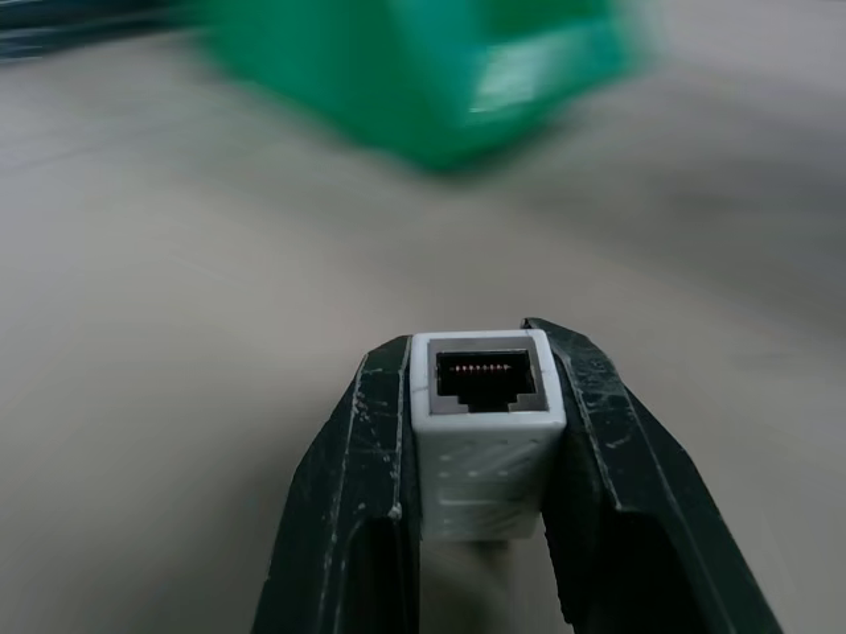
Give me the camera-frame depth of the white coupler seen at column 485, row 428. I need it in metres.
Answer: 0.067 metres
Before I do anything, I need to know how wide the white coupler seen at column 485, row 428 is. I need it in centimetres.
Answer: 1.9 centimetres
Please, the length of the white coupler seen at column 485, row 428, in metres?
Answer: 0.033 metres
